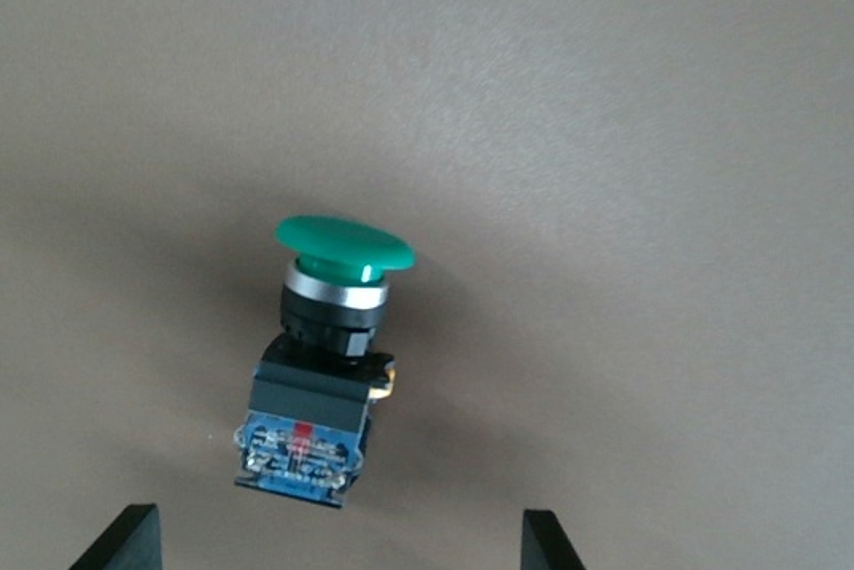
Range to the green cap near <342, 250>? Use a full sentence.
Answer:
The z-distance from the camera to the green cap near <342, 250> is 15.8 centimetres.
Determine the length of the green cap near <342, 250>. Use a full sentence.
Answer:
The estimate for the length of the green cap near <342, 250> is 3.6 centimetres.
